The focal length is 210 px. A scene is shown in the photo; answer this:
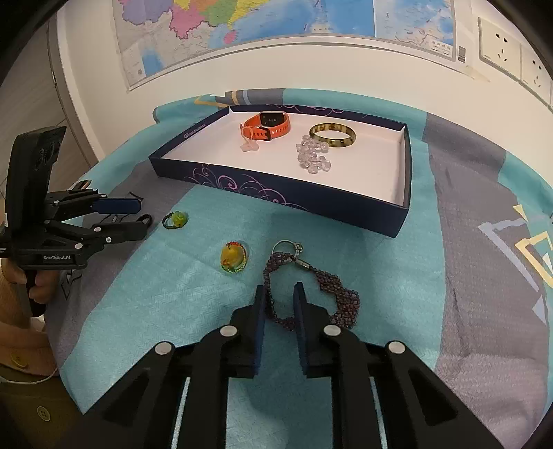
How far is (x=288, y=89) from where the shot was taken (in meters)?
0.32

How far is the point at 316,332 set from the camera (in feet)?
0.26

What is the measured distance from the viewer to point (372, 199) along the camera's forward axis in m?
0.13

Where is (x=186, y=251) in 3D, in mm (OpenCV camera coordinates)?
(-74, 10, 161)

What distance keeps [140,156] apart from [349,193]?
377 millimetres

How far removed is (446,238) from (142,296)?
253 mm

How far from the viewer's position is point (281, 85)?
328 mm

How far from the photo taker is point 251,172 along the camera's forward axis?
0.546 ft

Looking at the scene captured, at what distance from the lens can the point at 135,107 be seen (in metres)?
0.54

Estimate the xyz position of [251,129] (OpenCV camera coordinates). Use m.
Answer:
(-0.035, -0.146, 0.255)

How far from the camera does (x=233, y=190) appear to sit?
0.20 meters

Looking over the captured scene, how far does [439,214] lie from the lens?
15.5 centimetres

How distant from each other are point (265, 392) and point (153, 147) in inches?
16.54

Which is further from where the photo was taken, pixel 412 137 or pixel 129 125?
pixel 129 125

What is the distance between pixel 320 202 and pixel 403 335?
11.1cm

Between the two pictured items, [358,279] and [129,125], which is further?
[129,125]

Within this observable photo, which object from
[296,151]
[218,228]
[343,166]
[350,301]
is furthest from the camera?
[296,151]

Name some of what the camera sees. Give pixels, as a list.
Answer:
- amber bangle [332,135]
- yellow ring [234,257]
- purple beaded bracelet [340,296]
- map [276,27]
- clear bead bracelet [312,155]
- orange watch [266,125]
